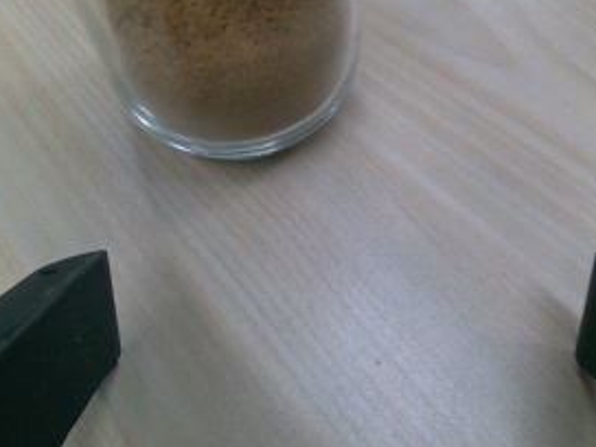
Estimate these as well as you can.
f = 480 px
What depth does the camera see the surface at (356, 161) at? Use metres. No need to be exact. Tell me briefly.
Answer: It's about 0.08 metres away.
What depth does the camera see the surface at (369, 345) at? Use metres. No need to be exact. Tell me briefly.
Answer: It's about 0.07 metres away.
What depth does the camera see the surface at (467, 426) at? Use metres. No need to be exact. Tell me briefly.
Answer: It's about 0.06 metres away.
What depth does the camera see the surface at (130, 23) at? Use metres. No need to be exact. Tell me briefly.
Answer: It's about 0.07 metres away.
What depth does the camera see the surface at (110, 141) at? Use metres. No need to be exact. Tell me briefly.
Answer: It's about 0.09 metres away.
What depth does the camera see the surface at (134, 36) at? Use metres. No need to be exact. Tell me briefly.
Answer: It's about 0.07 metres away.
